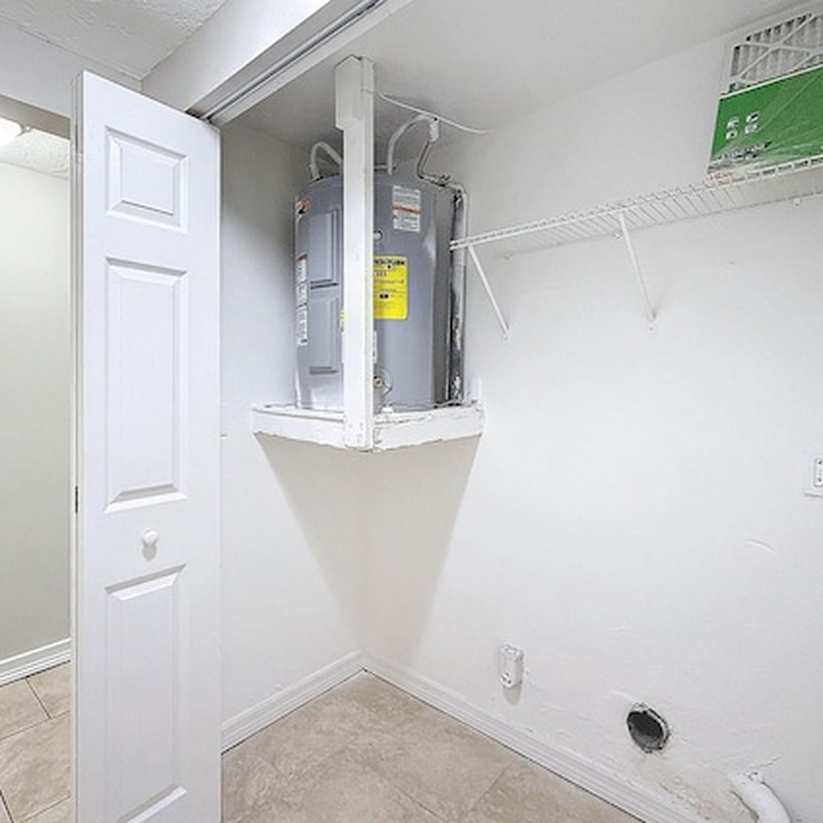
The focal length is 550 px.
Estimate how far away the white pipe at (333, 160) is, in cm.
194.0
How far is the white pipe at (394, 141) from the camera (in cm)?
172.9
